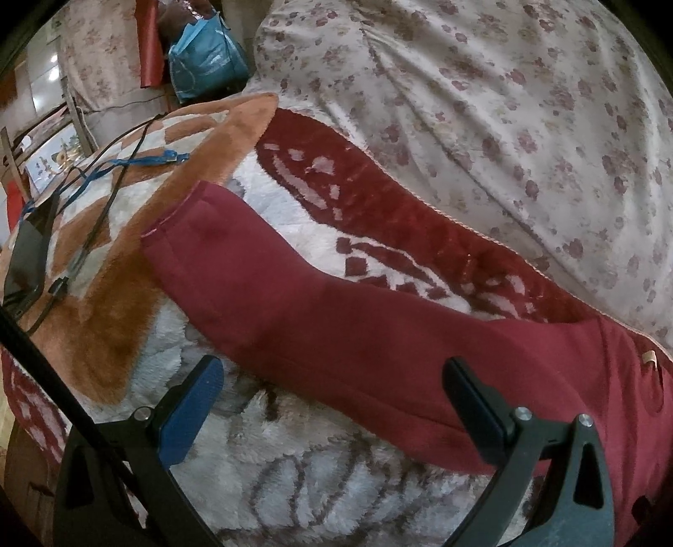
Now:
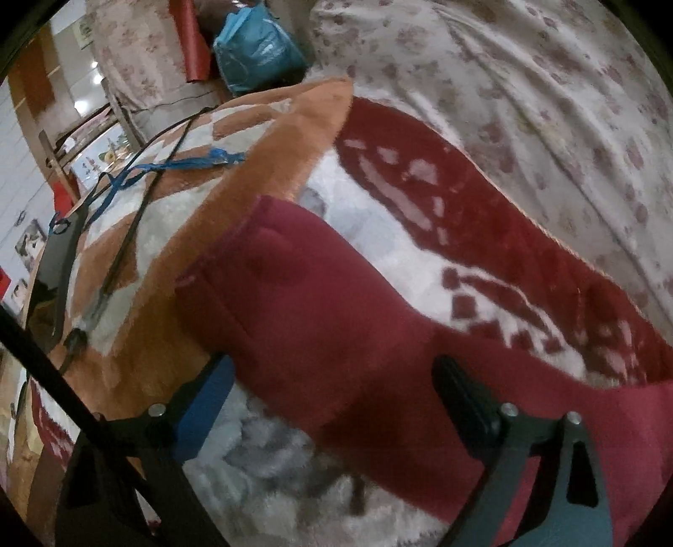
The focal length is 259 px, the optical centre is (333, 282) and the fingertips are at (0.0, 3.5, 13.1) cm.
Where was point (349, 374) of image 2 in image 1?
[261, 309]
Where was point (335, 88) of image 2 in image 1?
[262, 103]
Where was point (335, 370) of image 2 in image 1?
[250, 305]
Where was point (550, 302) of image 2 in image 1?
[437, 263]
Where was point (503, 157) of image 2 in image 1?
[400, 153]
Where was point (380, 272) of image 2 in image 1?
[283, 237]
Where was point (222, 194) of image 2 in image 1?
[172, 183]
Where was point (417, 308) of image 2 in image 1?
[314, 265]
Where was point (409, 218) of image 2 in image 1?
[308, 199]
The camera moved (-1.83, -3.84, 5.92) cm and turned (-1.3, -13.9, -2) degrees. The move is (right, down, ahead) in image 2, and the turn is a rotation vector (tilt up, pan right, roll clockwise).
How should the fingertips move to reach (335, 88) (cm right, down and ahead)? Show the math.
Same point in image 1: (262, 103)
Lens distortion: too large to triangulate
Depth by eye ≈ 21.3 cm
Right of the camera ≈ 0.3 cm
Down from the camera ≈ -20.0 cm
Offset = (right, down, depth) − fingertips = (0.3, -20.0, 21.3) − (0.0, 3.5, 13.1) = (0.3, -23.5, 8.2) cm
If I closed now, would that point be between the fingertips? no
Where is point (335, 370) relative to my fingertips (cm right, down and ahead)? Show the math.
Same point in image 1: (250, 305)
Lens distortion: small
Without the rotation = (250, 305) rotated by (1.3, 13.9, 2) degrees = (315, 296)
Disparity in y = 296 − 370 = -74 px
Pixels from centre = 296 − 282 = 14 px
Depth = (focal length × move down − pixels from centre × move ahead) / disparity = (259 × (-3.84) − 14 × 5.92) / (-74) = (-994.56 − 82.88) / (-74) = -1077.44 / (-74) = 14.6 cm
Right of the camera ≈ 0.1 cm
Down from the camera ≈ 5.2 cm
Offset = (right, down, depth) − fingertips = (0.1, 5.2, 14.6) − (0.0, 3.5, 13.1) = (0.1, 1.7, 1.5) cm
If I closed now, would that point be between the fingertips? no
